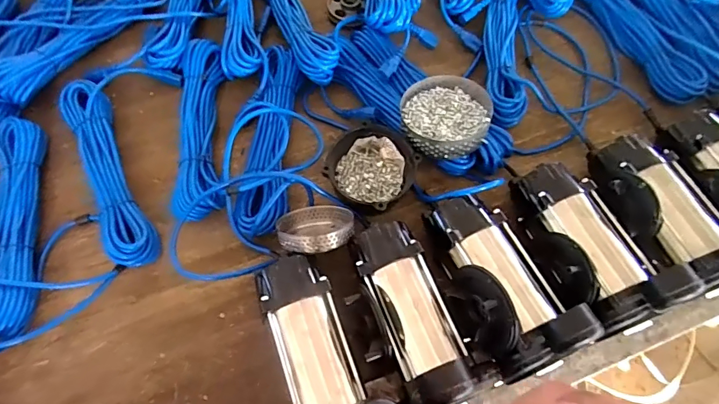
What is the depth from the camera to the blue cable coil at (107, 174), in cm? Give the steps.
Opposite edges: (73, 81), (139, 266)
Physical size parallel to the image plane ~ 30.0 cm
Apparent size = sqrt((139 - 73)**2 + (266 - 81)**2) = 196 px
Focal length ~ 430 px
Depth = focal length * physical size / apparent size = 430 * 30.0 / 196 = 65.8 cm
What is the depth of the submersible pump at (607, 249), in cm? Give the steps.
Opposite edges: (510, 180), (661, 312)
Physical size parallel to the image plane ~ 25.9 cm
Apparent size = sqrt((661 - 510)**2 + (312 - 180)**2) = 201 px
Depth = focal length * physical size / apparent size = 430 * 25.9 / 201 = 55.4 cm
